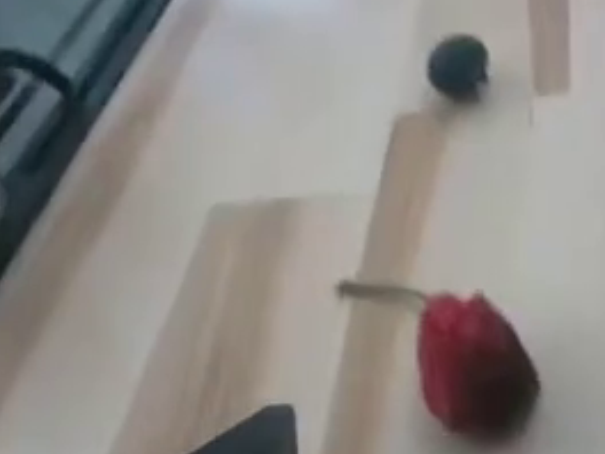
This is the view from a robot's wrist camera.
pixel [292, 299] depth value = 0.155 m
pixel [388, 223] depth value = 0.161 m
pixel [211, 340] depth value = 0.155 m
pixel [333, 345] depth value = 0.143 m
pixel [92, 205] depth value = 0.207 m
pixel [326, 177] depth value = 0.180 m
